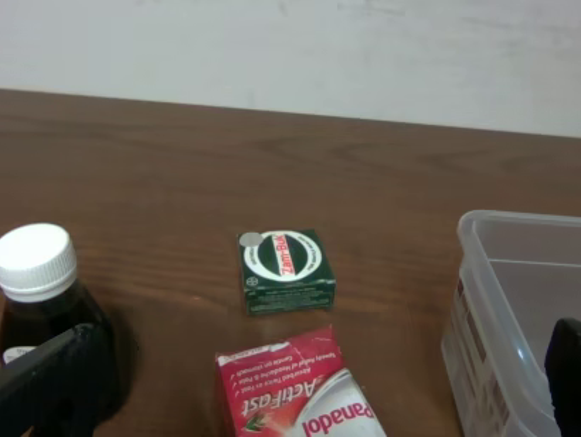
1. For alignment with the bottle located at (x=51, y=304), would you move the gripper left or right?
Left.
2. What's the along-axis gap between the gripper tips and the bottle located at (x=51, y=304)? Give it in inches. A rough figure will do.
Approximately 3 inches.
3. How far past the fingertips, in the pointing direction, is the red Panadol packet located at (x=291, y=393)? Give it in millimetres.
Approximately 93 millimetres.
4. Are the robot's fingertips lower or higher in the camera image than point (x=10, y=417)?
Higher.
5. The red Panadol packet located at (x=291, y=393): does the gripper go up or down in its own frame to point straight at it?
Down.
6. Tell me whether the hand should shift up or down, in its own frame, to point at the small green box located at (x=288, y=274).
Down.
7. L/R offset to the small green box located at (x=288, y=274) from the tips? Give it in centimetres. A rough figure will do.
Left by 2 centimetres.
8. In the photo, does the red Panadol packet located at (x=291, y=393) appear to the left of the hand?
Yes.
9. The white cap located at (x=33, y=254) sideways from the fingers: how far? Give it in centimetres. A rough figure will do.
Left by 12 centimetres.
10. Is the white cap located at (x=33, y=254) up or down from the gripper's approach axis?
Down.
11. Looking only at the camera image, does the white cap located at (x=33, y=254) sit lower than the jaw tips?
No.
